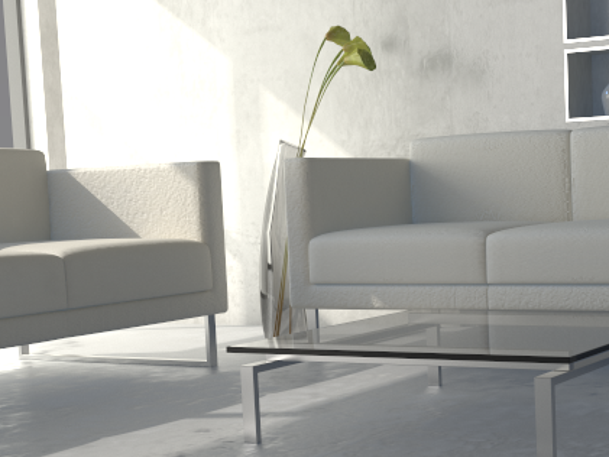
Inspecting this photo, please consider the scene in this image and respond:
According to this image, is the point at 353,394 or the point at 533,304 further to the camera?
the point at 533,304

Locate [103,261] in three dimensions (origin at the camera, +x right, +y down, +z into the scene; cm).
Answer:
(-51, 9, 334)

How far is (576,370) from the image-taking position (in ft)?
7.37

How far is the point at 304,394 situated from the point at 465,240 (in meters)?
0.66

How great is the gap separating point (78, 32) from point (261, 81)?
0.92 meters

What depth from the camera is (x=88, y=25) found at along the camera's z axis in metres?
5.30

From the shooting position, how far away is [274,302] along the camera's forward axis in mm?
4226

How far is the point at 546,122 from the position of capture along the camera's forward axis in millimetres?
4201

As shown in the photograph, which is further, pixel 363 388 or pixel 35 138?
pixel 35 138

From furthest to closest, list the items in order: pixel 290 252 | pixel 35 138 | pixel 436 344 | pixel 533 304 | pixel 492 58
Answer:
pixel 35 138, pixel 492 58, pixel 290 252, pixel 533 304, pixel 436 344

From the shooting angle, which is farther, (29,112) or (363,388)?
(29,112)

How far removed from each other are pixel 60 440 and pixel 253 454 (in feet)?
1.59

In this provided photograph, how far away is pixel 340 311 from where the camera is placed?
469 centimetres

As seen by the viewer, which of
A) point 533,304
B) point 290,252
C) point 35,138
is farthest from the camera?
point 35,138

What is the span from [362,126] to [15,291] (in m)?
1.83

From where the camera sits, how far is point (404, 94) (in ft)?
14.8

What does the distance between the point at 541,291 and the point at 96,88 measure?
8.33 feet

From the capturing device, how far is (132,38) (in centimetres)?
518

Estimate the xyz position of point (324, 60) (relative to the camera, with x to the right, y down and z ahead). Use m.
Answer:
(0.08, -0.60, 4.68)

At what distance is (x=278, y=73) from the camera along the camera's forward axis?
479 cm

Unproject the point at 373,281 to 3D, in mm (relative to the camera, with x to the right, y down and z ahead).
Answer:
(196, 149, 3613)

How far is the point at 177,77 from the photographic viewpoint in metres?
5.06

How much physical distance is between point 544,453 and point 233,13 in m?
3.05
